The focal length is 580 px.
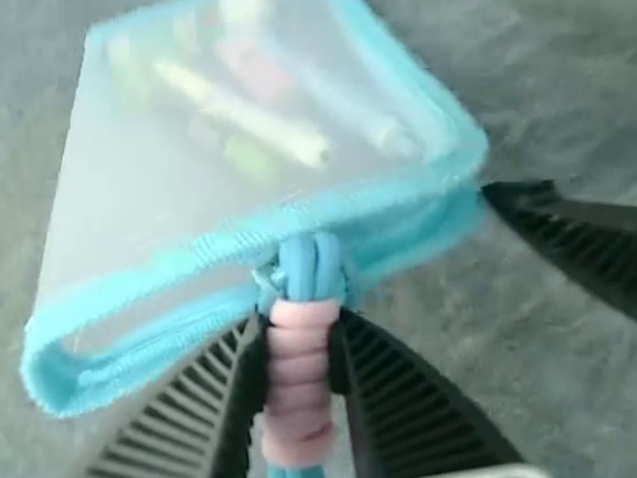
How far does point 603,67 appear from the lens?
23.0 centimetres

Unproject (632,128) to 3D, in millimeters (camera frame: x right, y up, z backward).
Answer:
(122, 43, -222)

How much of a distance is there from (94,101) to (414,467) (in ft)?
0.79

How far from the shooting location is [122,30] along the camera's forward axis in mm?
293

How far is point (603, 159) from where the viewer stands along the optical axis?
223 mm

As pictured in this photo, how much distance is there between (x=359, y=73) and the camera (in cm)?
24.0

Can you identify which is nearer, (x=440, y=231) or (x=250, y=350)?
(x=250, y=350)

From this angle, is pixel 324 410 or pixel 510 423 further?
pixel 510 423

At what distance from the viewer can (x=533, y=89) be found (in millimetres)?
235

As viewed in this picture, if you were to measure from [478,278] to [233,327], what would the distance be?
0.13 meters

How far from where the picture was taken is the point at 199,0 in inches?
11.28

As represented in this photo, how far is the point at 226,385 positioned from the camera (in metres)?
0.10

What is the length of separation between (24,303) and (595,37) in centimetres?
28.0

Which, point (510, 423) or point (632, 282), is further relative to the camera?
point (510, 423)

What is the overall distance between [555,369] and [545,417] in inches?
0.70

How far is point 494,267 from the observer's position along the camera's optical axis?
0.23 m

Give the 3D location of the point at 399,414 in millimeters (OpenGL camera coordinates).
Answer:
(13, -29, -95)
